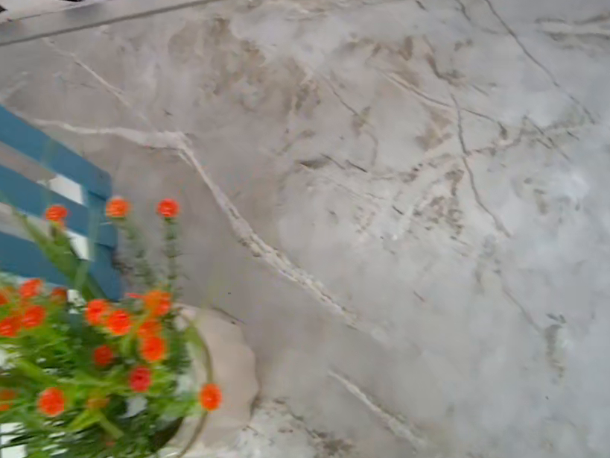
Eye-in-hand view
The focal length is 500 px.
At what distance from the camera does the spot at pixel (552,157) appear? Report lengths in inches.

12.6 inches.

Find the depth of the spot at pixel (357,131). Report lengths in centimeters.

It's about 35.6 centimeters away.

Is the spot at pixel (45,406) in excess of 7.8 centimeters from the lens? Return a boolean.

true

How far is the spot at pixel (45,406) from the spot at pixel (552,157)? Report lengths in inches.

Best guess: 12.0 inches.

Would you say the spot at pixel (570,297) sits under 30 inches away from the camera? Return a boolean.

true

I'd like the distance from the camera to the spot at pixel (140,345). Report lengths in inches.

That's 7.6 inches.

